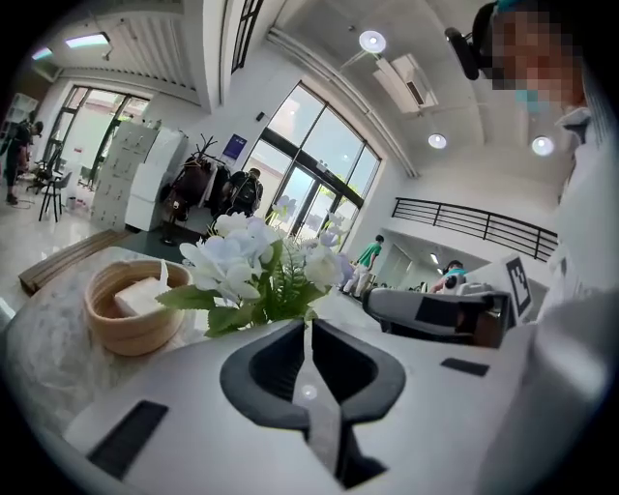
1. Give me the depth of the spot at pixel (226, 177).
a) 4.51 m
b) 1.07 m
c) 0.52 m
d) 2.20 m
d
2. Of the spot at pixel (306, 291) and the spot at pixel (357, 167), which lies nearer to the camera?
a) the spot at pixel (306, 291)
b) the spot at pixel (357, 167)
a
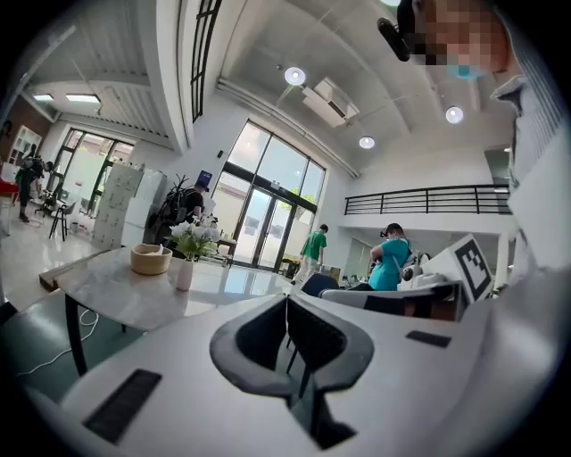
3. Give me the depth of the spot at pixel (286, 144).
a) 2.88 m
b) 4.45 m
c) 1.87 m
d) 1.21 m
b
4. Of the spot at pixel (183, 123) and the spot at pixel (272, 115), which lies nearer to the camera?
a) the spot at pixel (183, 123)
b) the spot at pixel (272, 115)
a
